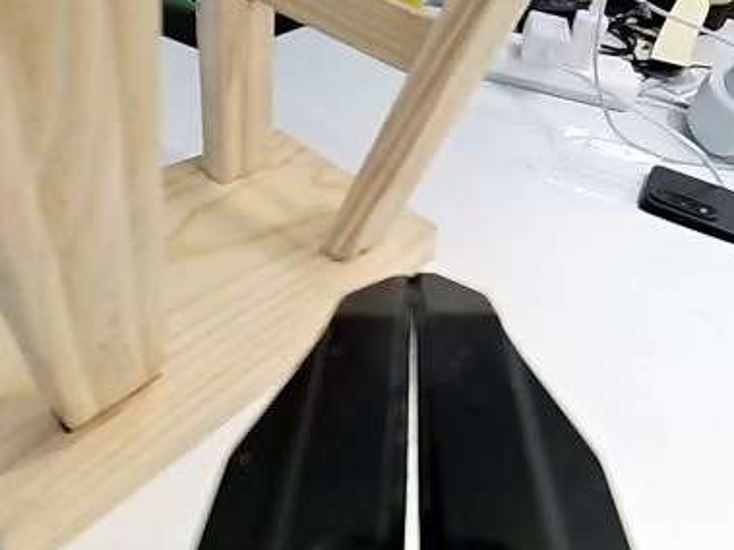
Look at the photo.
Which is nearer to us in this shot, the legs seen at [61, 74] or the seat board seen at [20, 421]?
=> The legs is closer.
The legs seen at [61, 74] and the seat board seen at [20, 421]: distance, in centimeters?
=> About 13.3 centimeters.
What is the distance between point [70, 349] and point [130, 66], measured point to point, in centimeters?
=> 8.8 centimeters or so.
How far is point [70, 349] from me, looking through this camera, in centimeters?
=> Maybe 17.7 centimeters.
